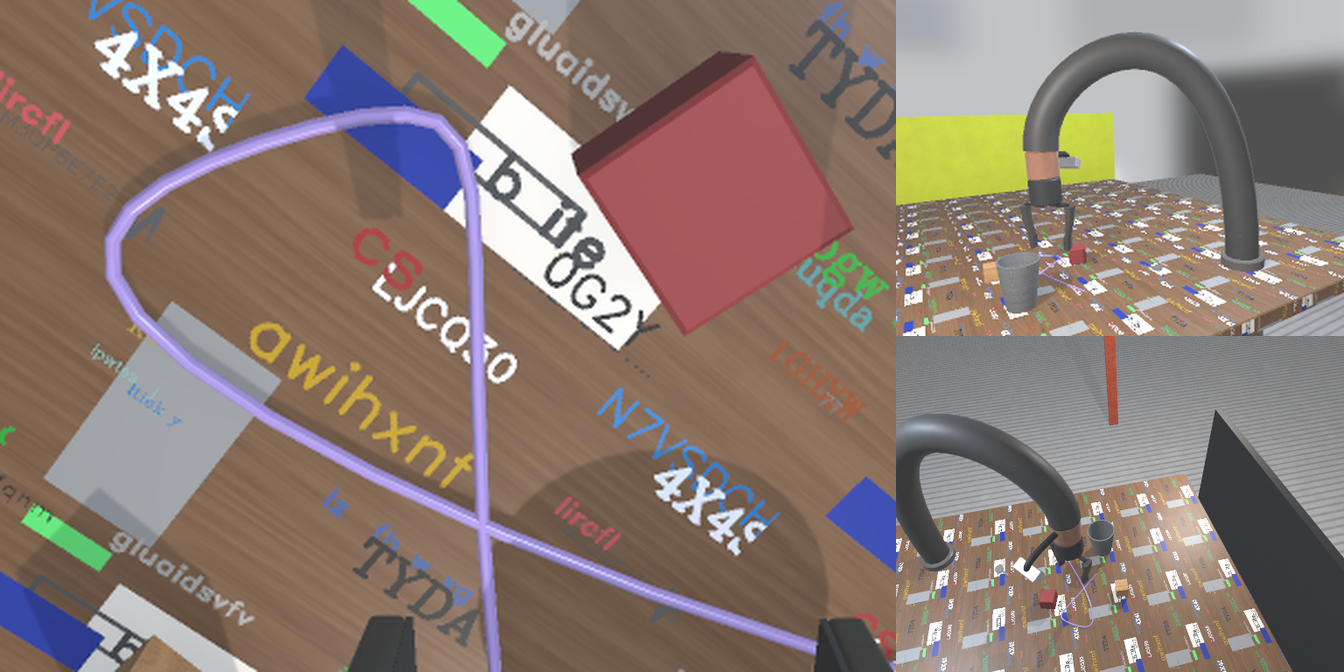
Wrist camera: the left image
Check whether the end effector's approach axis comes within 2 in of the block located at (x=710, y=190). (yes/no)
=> no
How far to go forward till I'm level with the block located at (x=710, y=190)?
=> The fingertips would come level with the block located at (x=710, y=190) after a forward move of 2.5 cm.
